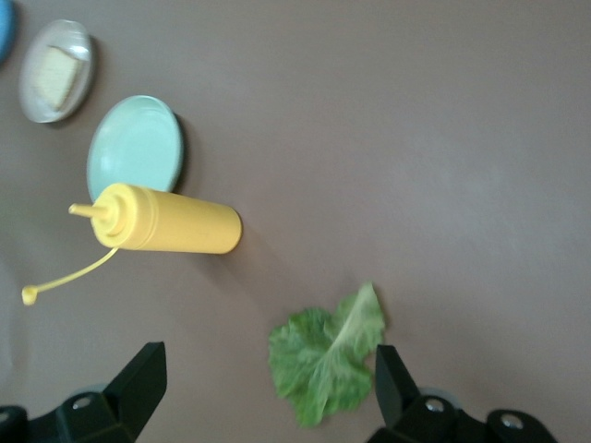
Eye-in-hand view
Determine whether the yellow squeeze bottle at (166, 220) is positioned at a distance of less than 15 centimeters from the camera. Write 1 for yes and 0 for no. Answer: 0
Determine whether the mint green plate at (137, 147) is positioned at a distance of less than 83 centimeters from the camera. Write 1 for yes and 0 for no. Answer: 1
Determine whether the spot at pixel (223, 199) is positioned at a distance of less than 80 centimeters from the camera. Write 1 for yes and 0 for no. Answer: 1
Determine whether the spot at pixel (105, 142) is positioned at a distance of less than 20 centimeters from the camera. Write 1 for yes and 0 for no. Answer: 0
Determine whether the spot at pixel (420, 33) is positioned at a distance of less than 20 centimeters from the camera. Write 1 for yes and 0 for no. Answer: 0
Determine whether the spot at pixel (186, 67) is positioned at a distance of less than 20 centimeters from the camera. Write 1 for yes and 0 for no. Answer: 0
